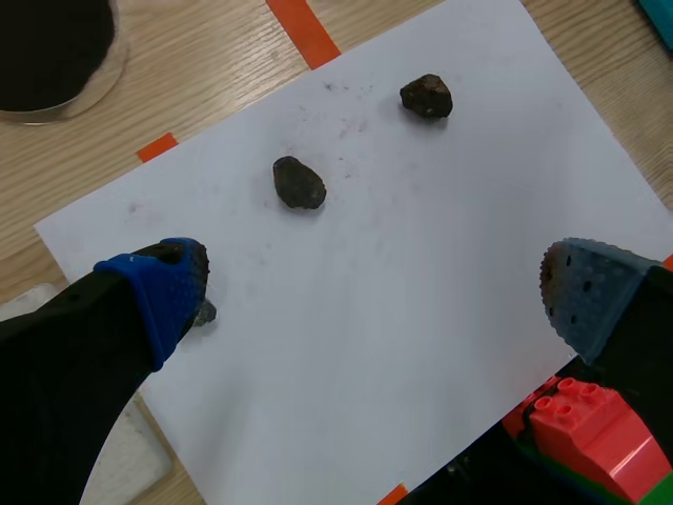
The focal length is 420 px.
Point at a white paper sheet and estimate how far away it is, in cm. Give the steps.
Location: (382, 330)
Opposite edges: (148, 403), (601, 121)
Span in pixels = sqrt((601 - 148)^2 + (403 - 121)^2) = 534 px
Actual span ≈ 29.6 cm
Distance from the camera = focal length * actual span / span in pixels = 420 * 29.6 / 534 = 23.3 cm
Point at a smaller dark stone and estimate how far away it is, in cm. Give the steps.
Location: (300, 186)
Opposite edges: (274, 165), (319, 205)
Span in pixels = sqrt((319 - 274)^2 + (205 - 165)^2) = 60 px
Actual span ≈ 2.9 cm
Distance from the camera = focal length * actual span / span in pixels = 420 * 2.9 / 60 = 20.3 cm
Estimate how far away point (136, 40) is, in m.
0.21
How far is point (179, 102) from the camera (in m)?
0.21
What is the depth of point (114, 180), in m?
0.20
